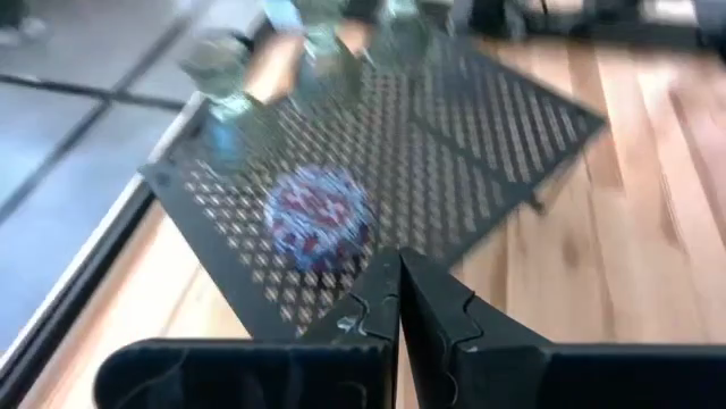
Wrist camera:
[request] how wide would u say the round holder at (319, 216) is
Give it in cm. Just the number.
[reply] 5.8
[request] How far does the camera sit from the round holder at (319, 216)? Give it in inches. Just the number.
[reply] 8.2
